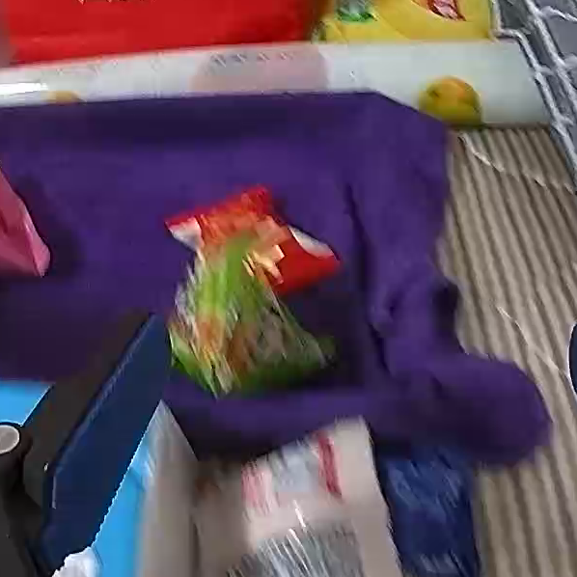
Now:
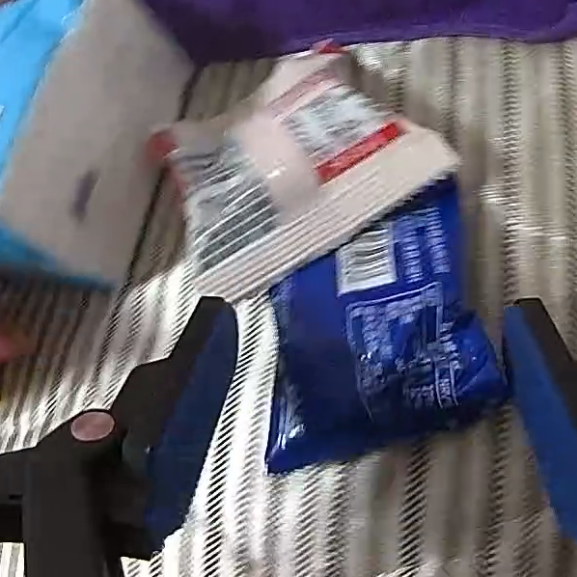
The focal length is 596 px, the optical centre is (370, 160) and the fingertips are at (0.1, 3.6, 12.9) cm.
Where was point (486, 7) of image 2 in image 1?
[466, 446]
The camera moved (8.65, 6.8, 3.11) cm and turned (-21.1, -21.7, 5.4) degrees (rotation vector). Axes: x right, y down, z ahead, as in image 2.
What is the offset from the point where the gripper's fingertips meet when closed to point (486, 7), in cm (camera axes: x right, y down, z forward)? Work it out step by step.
Same point in image 1: (466, 446)
Lens distortion: large, but it has little effect on this depth
Corrected for the turn = (466, 446) rotated by (21.1, 21.7, -5.4) degrees = (722, 206)
Parallax in x = 722 - 486 = 236 px
Pixels from centre = 722 - 370 = 352 px
Depth = (focal length * move right - pixels from centre * move ahead) / parallax = (596 * 8.65 - 352 * 3.11) / 236 = (5155.4 - 1094.72) / 236 = 4060.68 / 236 = 17.2 cm
Right of the camera ~ 3.5 cm
Down from the camera ~ -4.6 cm
From the fingertips = (right, down, depth) - fingertips = (3.5, -4.6, 17.2) - (0.1, 3.6, 12.9) = (3.4, -8.2, 4.3) cm
Between the fingers? no
